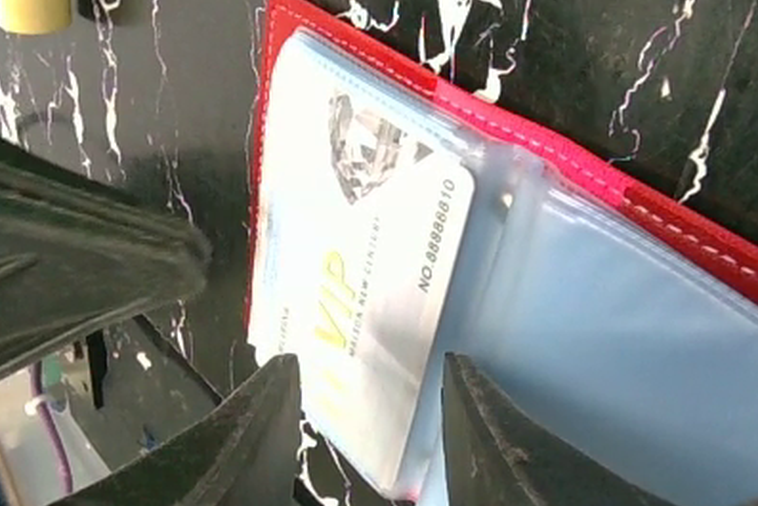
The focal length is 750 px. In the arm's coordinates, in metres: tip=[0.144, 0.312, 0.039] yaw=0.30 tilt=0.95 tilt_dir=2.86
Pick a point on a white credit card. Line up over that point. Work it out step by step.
White credit card: pixel (365, 199)
Where the gripper would land: (416, 354)
Error right in the picture ~ -0.016 m
Error up in the picture ~ 0.030 m
Picture right, in the arm's axes = (cos(yaw), sin(yaw)) = (cos(0.30), sin(0.30)) = (0.955, 0.296)
Picture up, in the arm's axes = (-sin(yaw), cos(yaw)) = (-0.296, 0.955)
Move = error right * picture right + error up * picture up = -0.016 * (0.955, 0.296) + 0.030 * (-0.296, 0.955) = (-0.024, 0.024) m
Goal = tip + move = (0.144, 0.312) + (-0.024, 0.024) = (0.120, 0.336) m
Distance to move = sqrt((-0.024)**2 + 0.024**2) = 0.034 m
Lined up already (within 0.02 m)? 0.034 >= 0.02, so no
